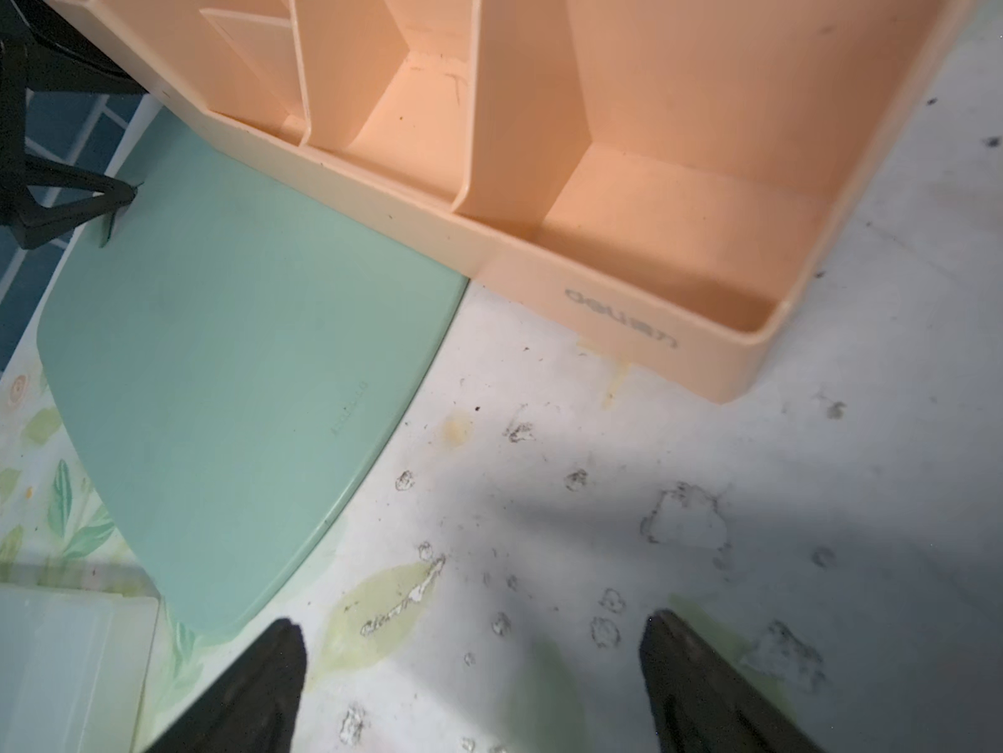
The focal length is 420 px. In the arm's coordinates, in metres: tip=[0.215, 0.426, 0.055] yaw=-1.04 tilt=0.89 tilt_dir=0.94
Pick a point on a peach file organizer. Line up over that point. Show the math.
Peach file organizer: pixel (603, 215)
Where the gripper would land: (514, 602)
Error right in the image: about 0.038 m
Error up in the image: about 0.119 m
Image right, in the arm's axes = (cos(yaw), sin(yaw)) = (cos(-1.04), sin(-1.04)) = (0.506, -0.862)
Image up, in the arm's axes = (-sin(yaw), cos(yaw)) = (0.862, 0.506)
Move = error right * image right + error up * image up = 0.038 * (0.506, -0.862) + 0.119 * (0.862, 0.506) = (0.122, 0.027) m
Target = tip + move = (0.215, 0.426) + (0.122, 0.027) = (0.337, 0.453) m
Length of the move = sqrt(0.122^2 + 0.027^2) = 0.125 m
Lined up already (within 0.02 m)? 0.125 >= 0.02, so no
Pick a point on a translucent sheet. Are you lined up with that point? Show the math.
Translucent sheet: pixel (4, 658)
Where the gripper would land: (514, 602)
Error right in the image: about -0.262 m
Error up in the image: about -0.038 m
Image right, in the arm's axes = (cos(yaw), sin(yaw)) = (cos(-1.04), sin(-1.04)) = (0.506, -0.862)
Image up, in the arm's axes = (-sin(yaw), cos(yaw)) = (0.862, 0.506)
Move = error right * image right + error up * image up = -0.262 * (0.506, -0.862) + (-0.038) * (0.862, 0.506) = (-0.165, 0.207) m
Target = tip + move = (0.215, 0.426) + (-0.165, 0.207) = (0.050, 0.633) m
Length of the move = sqrt((-0.165)^2 + 0.207^2) = 0.265 m
Lined up (within 0.02 m)? 0.265 >= 0.02, so no
